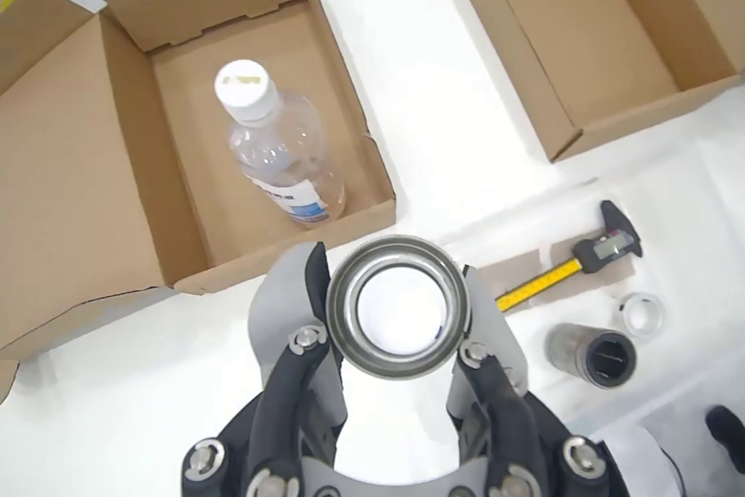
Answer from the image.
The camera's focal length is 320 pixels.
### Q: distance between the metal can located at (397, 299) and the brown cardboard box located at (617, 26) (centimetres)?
50.3 centimetres

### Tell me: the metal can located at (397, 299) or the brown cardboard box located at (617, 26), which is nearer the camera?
The metal can

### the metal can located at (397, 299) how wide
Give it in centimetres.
4.6 centimetres

